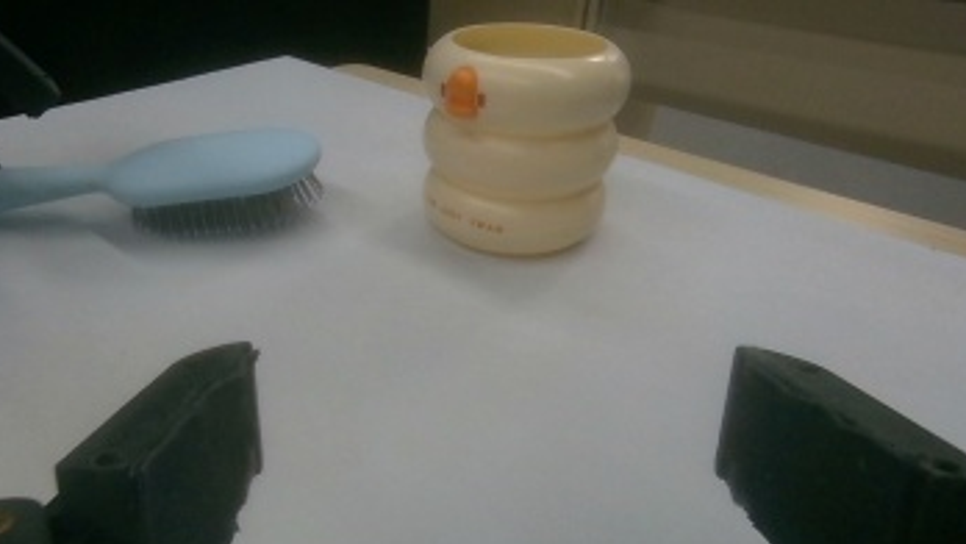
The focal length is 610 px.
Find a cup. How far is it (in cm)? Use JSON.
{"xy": [528, 81], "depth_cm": 26.7}
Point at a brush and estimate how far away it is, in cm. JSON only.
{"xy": [226, 184], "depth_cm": 32.3}
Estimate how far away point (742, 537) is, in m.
0.19
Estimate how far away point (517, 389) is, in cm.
24.5
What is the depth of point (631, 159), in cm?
43.8
